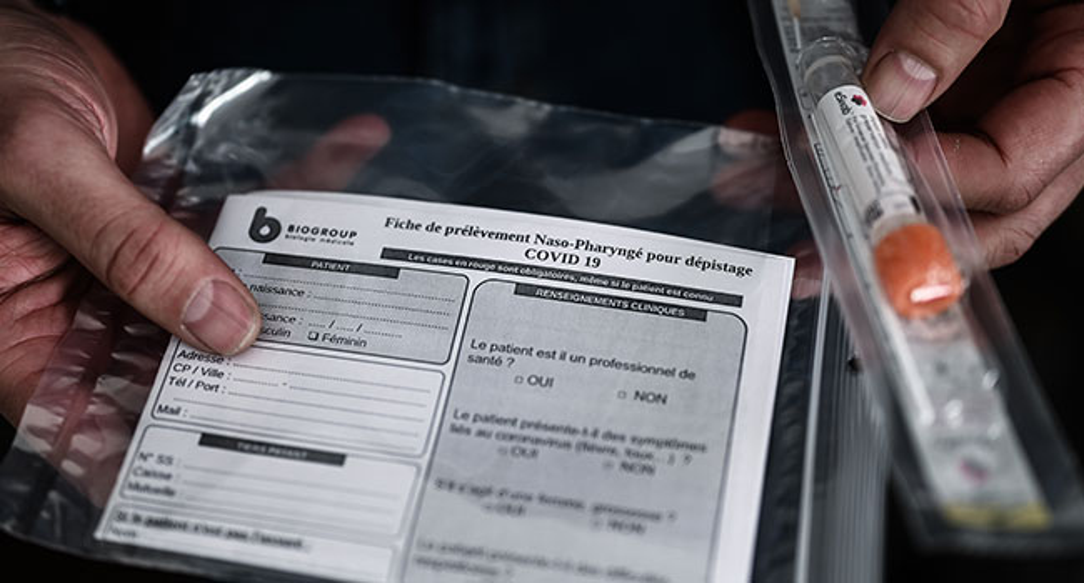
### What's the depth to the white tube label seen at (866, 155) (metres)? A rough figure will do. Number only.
0.38

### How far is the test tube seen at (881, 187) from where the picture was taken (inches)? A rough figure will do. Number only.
15

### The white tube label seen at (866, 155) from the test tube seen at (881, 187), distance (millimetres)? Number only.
11

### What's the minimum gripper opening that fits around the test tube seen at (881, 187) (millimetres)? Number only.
15

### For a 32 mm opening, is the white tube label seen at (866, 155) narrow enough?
Yes.

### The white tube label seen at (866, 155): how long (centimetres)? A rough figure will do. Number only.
3

